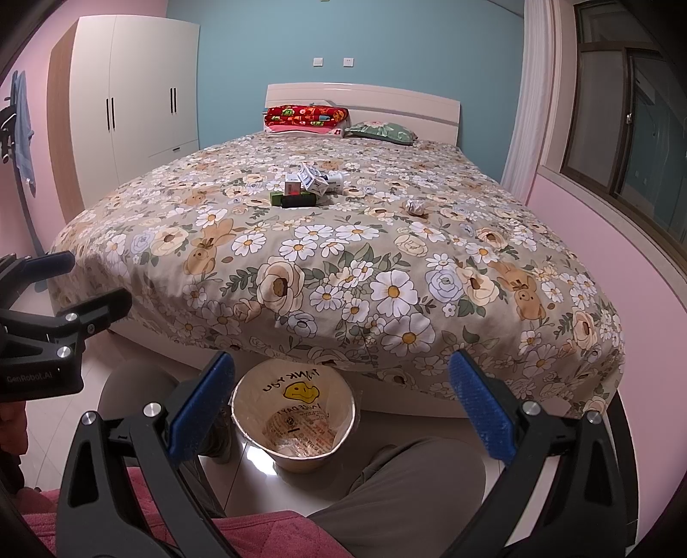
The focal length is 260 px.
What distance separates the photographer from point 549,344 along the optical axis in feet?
1.17

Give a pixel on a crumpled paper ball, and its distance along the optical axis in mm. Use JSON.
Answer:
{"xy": [415, 207], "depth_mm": 599}

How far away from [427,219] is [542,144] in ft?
6.04

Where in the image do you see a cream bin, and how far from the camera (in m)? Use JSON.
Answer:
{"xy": [294, 422], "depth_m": 0.697}

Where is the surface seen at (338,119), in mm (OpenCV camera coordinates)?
(-16, -1229, 1739)

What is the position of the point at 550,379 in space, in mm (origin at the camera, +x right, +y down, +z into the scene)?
(437, 205, 389)

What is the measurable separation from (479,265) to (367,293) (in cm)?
23.9

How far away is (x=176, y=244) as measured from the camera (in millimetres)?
456

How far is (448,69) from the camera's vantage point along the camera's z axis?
1.62 metres

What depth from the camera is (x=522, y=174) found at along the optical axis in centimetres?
165.2

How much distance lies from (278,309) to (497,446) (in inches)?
15.32

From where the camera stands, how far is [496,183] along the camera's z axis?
1.14 metres

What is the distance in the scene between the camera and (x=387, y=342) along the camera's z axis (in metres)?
0.40

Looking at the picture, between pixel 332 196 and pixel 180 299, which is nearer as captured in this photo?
pixel 180 299

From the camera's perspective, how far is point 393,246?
1.504 feet

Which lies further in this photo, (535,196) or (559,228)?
(535,196)

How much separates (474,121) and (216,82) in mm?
2619

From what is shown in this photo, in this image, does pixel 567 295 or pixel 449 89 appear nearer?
pixel 567 295

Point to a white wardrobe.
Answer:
(132, 102)

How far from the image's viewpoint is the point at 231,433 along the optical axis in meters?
0.66
